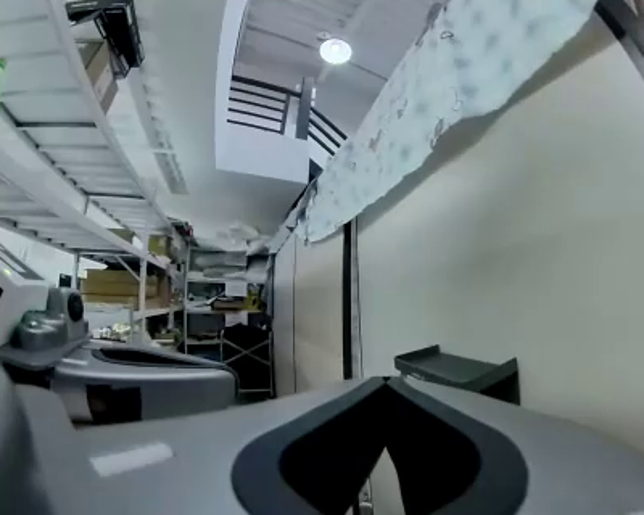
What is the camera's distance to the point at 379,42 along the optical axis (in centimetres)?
356.8

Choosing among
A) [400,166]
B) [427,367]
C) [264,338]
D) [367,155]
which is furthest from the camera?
[264,338]

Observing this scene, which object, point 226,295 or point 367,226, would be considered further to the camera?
point 226,295

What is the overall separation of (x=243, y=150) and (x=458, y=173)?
2806mm

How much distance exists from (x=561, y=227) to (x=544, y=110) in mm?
160

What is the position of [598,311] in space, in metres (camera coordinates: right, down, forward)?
(0.270, 0.057, 0.140)

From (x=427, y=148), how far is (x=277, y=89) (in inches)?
141.09

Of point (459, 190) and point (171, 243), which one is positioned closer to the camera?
point (459, 190)

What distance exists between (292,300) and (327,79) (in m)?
4.728

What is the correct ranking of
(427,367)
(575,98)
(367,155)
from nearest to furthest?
(575,98) → (427,367) → (367,155)

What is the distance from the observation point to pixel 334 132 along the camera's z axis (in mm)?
3431

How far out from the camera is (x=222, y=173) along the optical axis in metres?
2.734

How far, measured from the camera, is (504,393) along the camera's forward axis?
0.244 m

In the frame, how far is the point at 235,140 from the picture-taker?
2696mm

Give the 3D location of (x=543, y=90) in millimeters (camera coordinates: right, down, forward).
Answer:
(268, -225, 191)

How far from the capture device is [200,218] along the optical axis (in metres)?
3.572

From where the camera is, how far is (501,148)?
272 millimetres

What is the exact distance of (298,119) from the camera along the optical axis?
10.459ft

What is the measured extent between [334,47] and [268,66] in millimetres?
1380

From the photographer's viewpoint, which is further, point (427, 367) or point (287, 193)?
point (287, 193)

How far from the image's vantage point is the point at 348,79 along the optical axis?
4404 mm

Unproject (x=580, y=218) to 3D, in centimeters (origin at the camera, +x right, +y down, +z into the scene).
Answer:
(26.8, -4.5, 16.3)

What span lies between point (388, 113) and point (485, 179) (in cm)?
44.8
